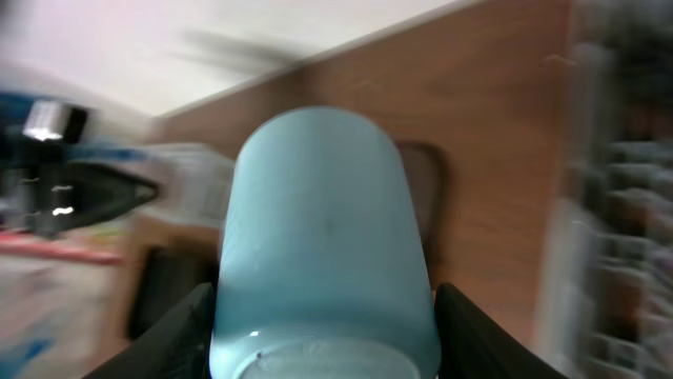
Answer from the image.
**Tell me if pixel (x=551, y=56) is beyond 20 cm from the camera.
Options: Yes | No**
Yes

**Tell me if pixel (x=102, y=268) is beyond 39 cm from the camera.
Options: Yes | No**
Yes

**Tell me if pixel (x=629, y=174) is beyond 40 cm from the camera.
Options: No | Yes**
No

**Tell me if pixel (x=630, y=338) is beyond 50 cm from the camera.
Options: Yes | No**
No

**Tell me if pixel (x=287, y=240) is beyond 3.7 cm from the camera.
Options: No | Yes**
Yes

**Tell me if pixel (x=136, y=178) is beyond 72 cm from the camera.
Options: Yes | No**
No

